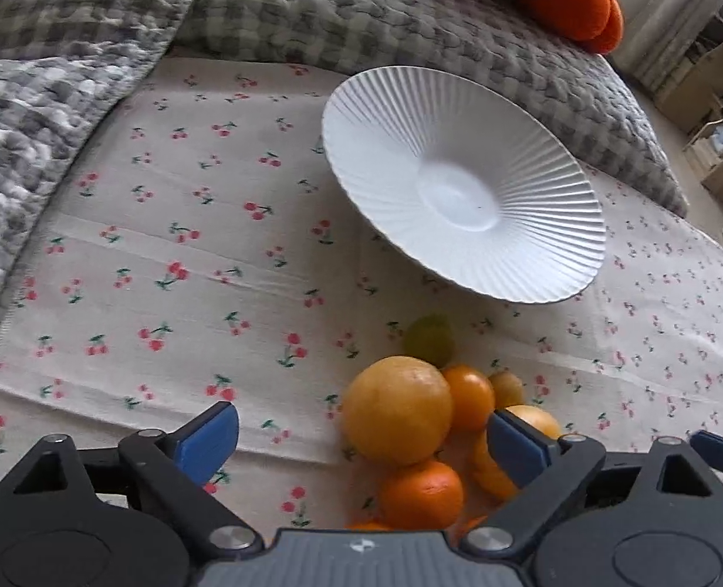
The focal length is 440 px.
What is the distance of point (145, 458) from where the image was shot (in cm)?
8.1

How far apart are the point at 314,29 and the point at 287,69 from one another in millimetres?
41

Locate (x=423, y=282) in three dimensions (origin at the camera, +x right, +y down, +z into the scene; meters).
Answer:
(0.037, -0.006, 0.261)

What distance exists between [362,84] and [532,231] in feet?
0.514

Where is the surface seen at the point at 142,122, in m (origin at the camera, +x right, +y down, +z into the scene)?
(-0.151, -0.120, 0.259)

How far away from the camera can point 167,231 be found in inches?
8.95

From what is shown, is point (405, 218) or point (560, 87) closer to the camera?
point (405, 218)

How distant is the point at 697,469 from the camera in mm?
69

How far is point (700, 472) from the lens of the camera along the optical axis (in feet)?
0.222

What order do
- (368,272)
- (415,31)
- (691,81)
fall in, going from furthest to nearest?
(691,81) → (415,31) → (368,272)

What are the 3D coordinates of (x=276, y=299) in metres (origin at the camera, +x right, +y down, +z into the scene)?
(-0.045, 0.003, 0.227)

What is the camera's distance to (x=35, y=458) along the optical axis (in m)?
0.073

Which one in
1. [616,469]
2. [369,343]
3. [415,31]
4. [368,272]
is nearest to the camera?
[616,469]

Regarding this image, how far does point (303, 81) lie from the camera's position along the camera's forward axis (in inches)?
12.62

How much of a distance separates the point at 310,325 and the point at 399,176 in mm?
121

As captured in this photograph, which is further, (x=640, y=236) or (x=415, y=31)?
(x=640, y=236)

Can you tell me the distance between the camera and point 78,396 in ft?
0.557

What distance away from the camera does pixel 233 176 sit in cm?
26.0

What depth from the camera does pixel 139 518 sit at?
0.059 meters

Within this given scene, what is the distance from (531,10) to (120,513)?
556mm

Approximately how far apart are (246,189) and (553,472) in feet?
0.765

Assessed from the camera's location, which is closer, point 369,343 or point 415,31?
point 369,343

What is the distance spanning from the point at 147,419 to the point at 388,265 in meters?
0.159
